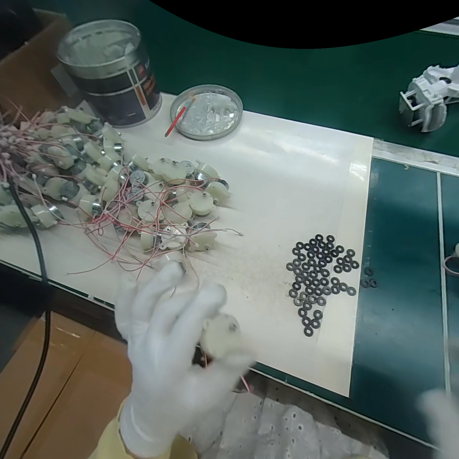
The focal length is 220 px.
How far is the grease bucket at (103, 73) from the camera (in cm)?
37.6
